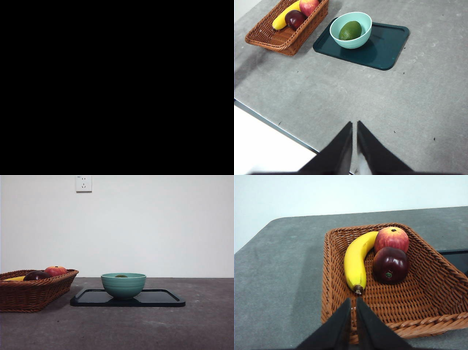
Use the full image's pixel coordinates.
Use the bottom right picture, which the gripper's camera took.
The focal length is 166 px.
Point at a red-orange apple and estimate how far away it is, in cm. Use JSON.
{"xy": [392, 238], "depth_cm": 31.6}
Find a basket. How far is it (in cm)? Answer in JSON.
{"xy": [424, 295], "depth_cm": 27.1}
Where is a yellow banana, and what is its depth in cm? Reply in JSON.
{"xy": [357, 262], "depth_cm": 29.1}
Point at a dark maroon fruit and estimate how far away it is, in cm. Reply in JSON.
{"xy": [390, 265], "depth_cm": 27.0}
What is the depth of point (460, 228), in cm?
51.7
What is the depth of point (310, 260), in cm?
39.6
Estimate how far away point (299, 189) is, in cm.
63.5
